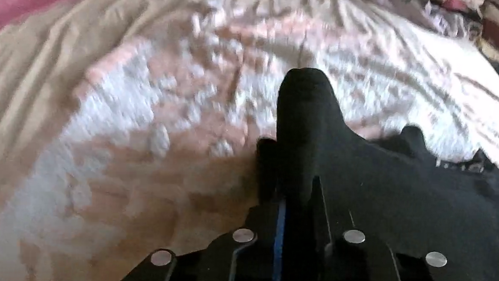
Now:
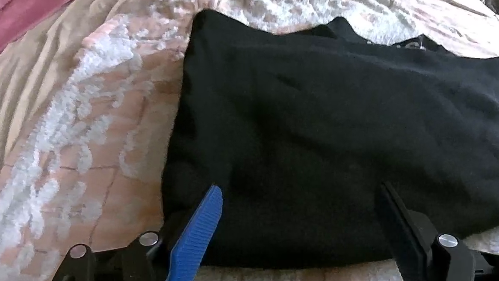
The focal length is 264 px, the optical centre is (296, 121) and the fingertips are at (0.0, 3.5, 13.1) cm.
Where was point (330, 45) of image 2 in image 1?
[410, 170]
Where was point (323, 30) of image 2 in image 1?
[402, 144]
